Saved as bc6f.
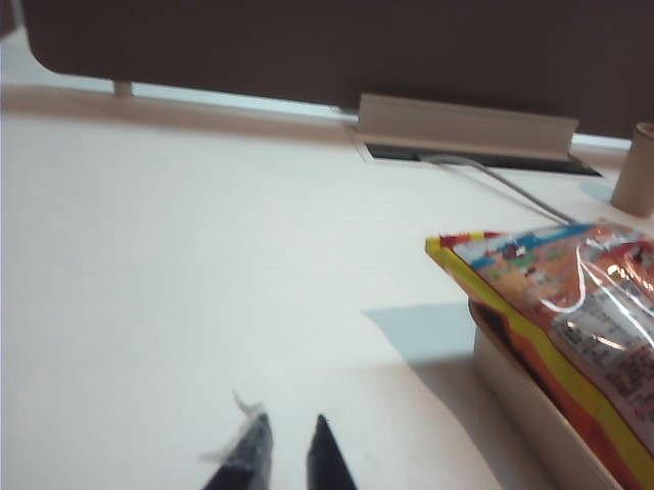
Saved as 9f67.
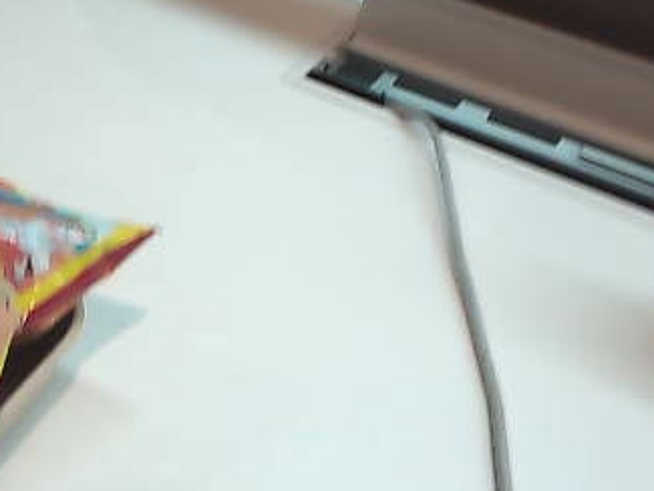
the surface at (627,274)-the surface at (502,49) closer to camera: the surface at (627,274)
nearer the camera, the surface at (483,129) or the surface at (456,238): the surface at (456,238)
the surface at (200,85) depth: 0.681m
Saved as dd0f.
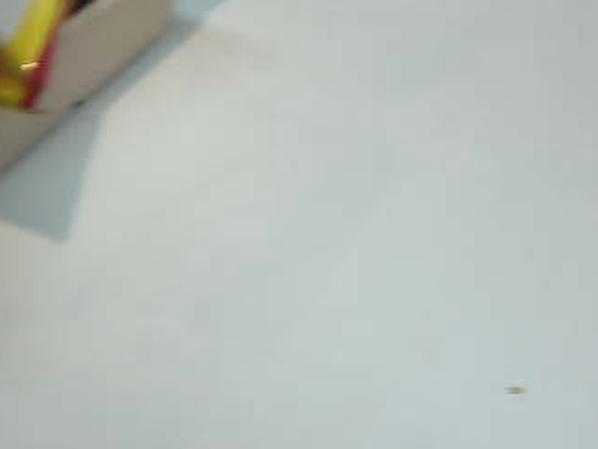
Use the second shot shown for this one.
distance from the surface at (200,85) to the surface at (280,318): 0.243m
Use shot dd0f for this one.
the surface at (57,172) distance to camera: 0.274m
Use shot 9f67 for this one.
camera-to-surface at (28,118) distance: 0.622m
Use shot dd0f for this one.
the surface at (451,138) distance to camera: 0.287m
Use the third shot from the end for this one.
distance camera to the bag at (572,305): 0.235m
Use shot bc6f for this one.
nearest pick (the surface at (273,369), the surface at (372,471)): the surface at (372,471)
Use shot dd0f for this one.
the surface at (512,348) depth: 0.230m
